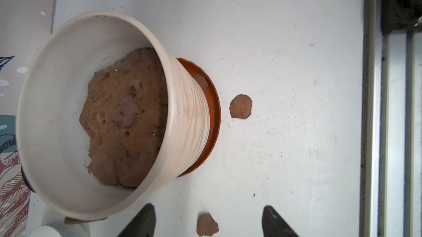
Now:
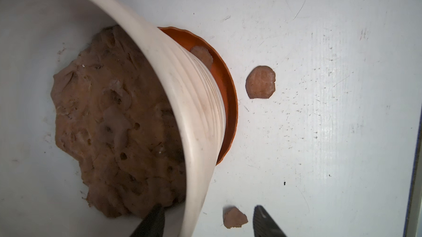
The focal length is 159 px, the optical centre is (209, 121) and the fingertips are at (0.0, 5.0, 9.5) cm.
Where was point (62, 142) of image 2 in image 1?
[84, 119]
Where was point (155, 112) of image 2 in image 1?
[157, 104]
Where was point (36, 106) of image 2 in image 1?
[75, 91]
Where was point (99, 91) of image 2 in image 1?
[122, 87]
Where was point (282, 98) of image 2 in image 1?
[256, 121]
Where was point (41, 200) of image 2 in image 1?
[57, 155]
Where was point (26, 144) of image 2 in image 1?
[59, 114]
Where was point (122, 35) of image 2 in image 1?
[148, 54]
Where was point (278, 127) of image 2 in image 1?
[251, 144]
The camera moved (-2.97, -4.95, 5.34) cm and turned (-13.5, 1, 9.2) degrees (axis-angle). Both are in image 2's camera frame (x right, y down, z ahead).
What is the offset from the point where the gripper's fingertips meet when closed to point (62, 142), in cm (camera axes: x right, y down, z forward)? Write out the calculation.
Same point in image 1: (84, 119)
Lens distortion: small
Without the rotation = (84, 119) rotated by (13.5, -1, -9.2) degrees = (76, 102)
Shift in y = 102 − 142 = -40 px
Pixels from centre = 102 − 121 = -19 px
Depth = (focal length × move down − pixels from centre × move ahead) ÷ shift = (159 × (-4.95) − (-19) × 5.34) ÷ (-40) = (-787.05 − (-101.46)) ÷ (-40) = -685.59 ÷ (-40) = 17.1 cm
Right of the camera = (x − centre x) × depth ÷ focal length = (62 − 209) × 17.1 ÷ 159 = -15.8 cm
Down from the camera = (y − centre y) × depth ÷ focal length = (142 − 121) × 17.1 ÷ 159 = 2.3 cm
Offset = (right, down, depth) − fingertips = (-15.8, 2.3, 17.1) − (0.0, 5.0, 9.5) = (-15.8, -2.7, 7.6) cm
Between the fingers? no
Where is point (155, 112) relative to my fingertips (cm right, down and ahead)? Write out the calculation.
Same point in image 1: (157, 104)
Lens distortion: small
Without the rotation = (157, 104) rotated by (13.5, -1, -9.2) degrees = (146, 74)
Shift in y = 74 − 112 = -38 px
Pixels from centre = 74 − 121 = -47 px
Depth = (focal length × move down − pixels from centre × move ahead) ÷ shift = (159 × (-4.95) − (-47) × 5.34) ÷ (-38) = (-787.05 − (-250.98)) ÷ (-38) = -536.07 ÷ (-38) = 14.1 cm
Right of the camera = (x − centre x) × depth ÷ focal length = (155 − 209) × 14.1 ÷ 159 = -4.8 cm
Down from the camera = (y − centre y) × depth ÷ focal length = (112 − 121) × 14.1 ÷ 159 = -0.8 cm
Offset = (right, down, depth) − fingertips = (-4.8, -0.8, 14.1) − (0.0, 5.0, 9.5) = (-4.8, -5.8, 4.6) cm
Between the fingers? no
